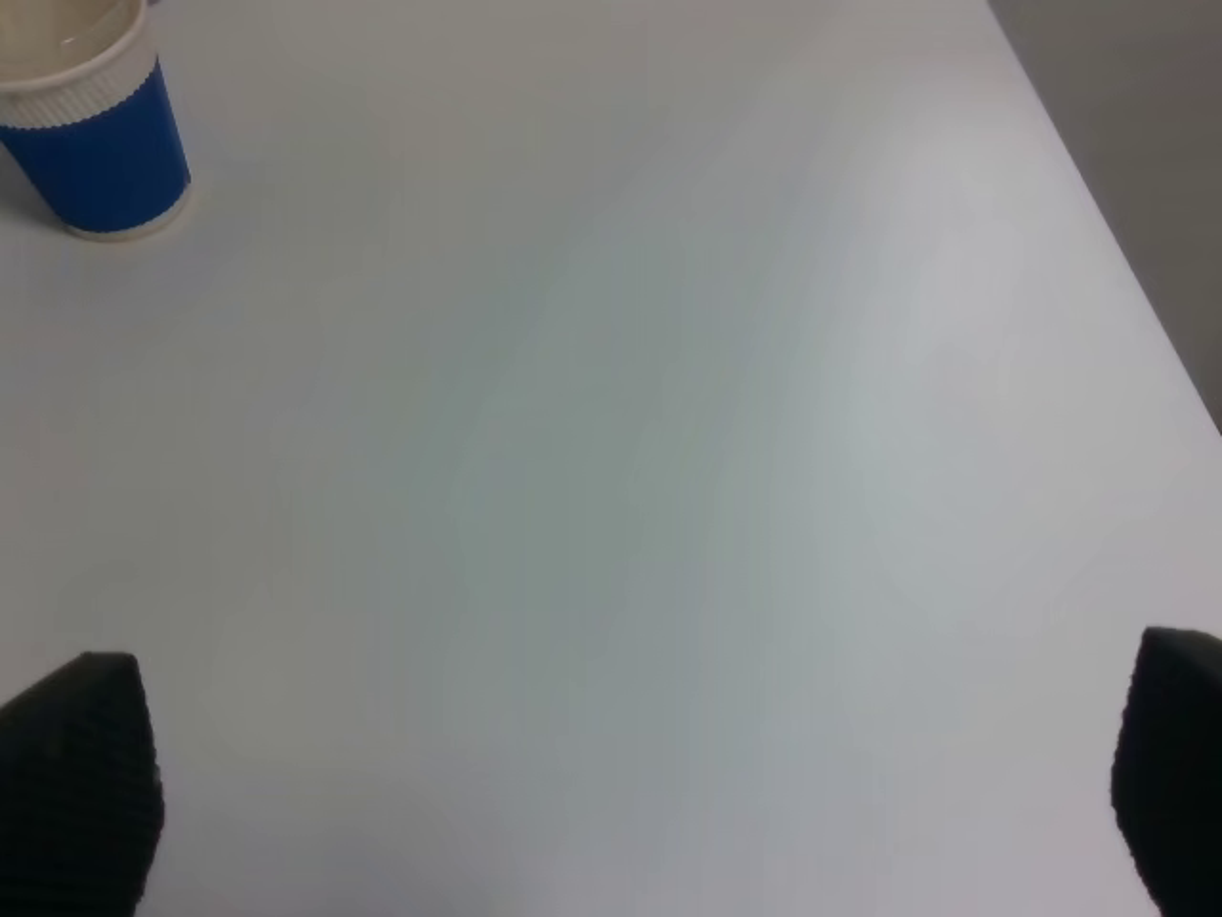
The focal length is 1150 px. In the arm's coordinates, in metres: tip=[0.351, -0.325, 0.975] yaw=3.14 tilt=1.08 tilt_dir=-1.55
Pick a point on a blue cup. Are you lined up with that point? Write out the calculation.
Blue cup: at (84, 125)
Going straight down, the gripper lands: below the image
Offset right in the image ≈ -0.200 m
Offset up in the image ≈ 0.315 m
Image right, in the arm's axes = (cos(yaw), sin(yaw)) = (cos(3.14), sin(3.14)) = (-1.000, 0.002)
Image up, in the arm's axes = (-sin(yaw), cos(yaw)) = (-0.002, -1.000)
Move = offset right · image right + offset up · image up = -0.200 · (-1.000, 0.002) + 0.315 · (-0.002, -1.000) = (0.199, -0.315) m
Goal = tip + move = (0.351, -0.325) + (0.199, -0.315) = (0.550, -0.640) m
Distance to move = √(0.199² + (-0.315)²) = 0.373 m
Lined up (within 0.02 m)? 0.373 ≥ 0.02, so no
